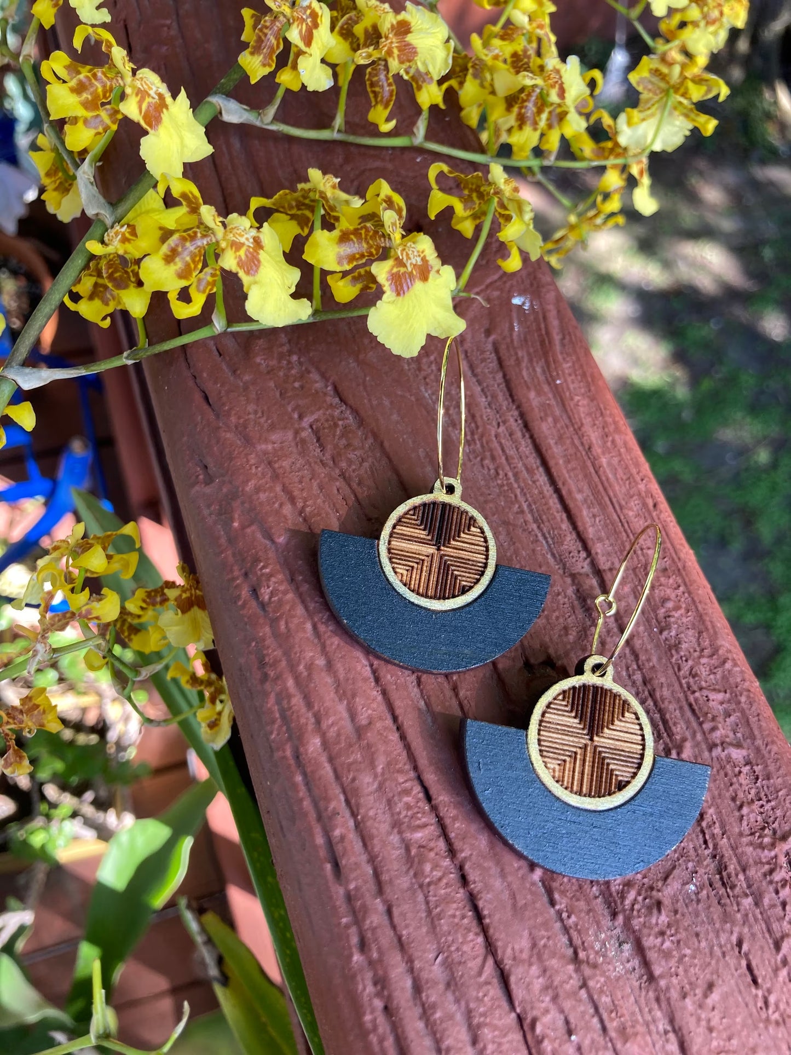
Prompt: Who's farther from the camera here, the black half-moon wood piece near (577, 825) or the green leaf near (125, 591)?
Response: The green leaf

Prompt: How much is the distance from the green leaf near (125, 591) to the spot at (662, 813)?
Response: 6.2 inches

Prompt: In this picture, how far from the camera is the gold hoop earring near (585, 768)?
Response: 7.7 inches

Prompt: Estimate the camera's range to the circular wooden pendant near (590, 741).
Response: 7.7 inches

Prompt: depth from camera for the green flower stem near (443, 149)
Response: 8.8 inches

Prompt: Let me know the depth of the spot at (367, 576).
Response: 7.8 inches

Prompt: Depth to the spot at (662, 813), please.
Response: 7.5 inches

